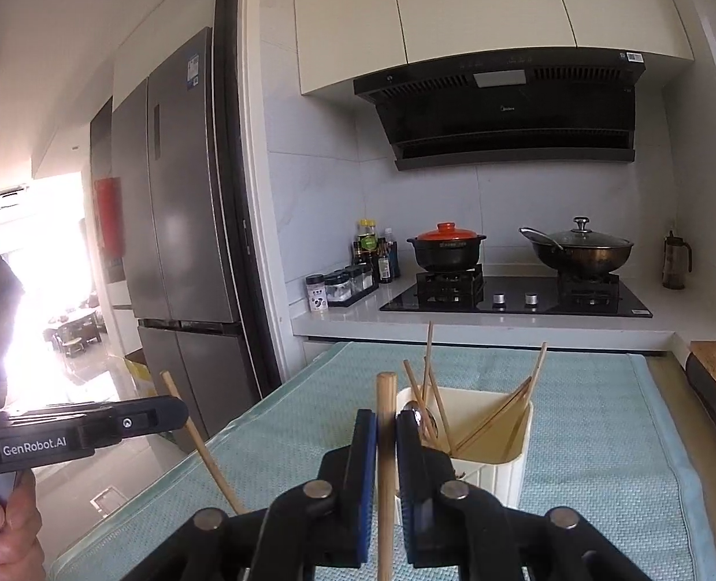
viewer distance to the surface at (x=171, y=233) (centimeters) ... 117
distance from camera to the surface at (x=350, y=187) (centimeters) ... 137
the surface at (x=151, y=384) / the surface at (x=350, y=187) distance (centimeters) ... 143
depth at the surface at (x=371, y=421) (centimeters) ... 11
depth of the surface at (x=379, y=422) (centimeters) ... 12
